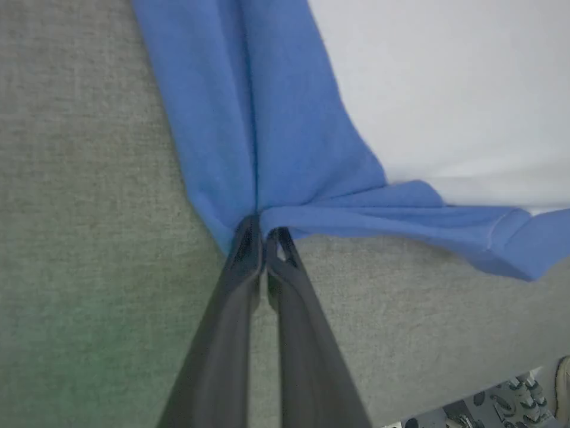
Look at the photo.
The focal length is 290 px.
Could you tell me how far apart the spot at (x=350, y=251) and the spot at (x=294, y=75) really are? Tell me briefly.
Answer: ~77 mm
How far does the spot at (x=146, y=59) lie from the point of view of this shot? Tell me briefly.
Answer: Around 82 mm.
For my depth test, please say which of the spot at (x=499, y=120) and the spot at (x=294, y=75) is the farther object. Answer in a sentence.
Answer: The spot at (x=499, y=120) is the more distant one.
